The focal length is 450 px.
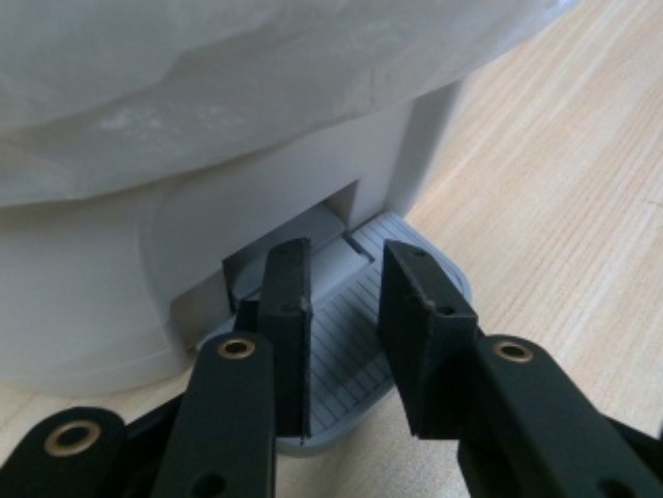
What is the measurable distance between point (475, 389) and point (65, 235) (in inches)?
2.43

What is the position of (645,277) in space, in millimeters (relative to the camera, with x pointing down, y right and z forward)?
(9, 97, 144)

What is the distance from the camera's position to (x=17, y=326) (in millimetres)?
72

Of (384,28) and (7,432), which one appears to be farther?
(7,432)

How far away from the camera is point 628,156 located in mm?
181

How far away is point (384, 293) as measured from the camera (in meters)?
0.10

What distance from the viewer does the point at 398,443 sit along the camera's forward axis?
0.11 meters

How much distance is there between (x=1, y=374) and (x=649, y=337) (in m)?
0.17

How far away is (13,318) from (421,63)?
73 millimetres

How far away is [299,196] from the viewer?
0.281 ft

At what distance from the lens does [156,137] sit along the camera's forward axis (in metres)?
0.04

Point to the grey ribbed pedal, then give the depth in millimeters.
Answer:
[355,333], 102 millimeters

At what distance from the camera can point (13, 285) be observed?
62mm

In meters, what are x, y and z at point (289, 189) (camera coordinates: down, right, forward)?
(-0.012, -0.009, 0.089)

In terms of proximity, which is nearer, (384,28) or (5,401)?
(384,28)

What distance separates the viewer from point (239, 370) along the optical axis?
0.06 metres

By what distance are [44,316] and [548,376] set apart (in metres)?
0.08

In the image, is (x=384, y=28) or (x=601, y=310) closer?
(x=384, y=28)
